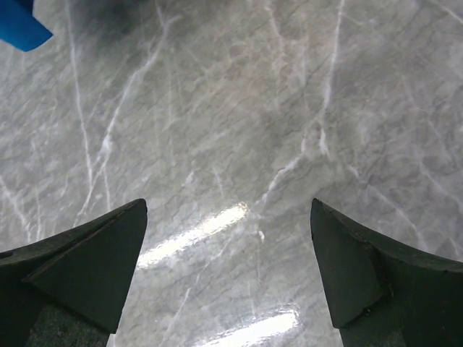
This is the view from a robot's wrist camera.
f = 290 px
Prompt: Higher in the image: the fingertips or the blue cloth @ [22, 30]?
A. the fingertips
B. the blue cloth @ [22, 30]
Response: B. the blue cloth @ [22, 30]

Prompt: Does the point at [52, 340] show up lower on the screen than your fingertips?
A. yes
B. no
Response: A. yes

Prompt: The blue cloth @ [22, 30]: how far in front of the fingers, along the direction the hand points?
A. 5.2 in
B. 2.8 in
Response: A. 5.2 in

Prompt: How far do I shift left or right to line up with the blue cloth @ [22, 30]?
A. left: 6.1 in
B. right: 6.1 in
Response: A. left: 6.1 in

